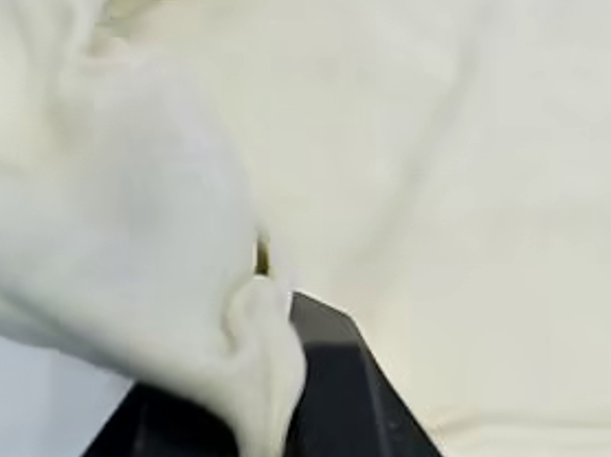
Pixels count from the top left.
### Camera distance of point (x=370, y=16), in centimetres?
24.4

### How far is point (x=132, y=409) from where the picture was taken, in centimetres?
6.1

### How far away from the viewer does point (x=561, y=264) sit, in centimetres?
19.4

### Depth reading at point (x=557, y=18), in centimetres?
23.6

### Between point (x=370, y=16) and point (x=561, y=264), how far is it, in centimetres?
11.1

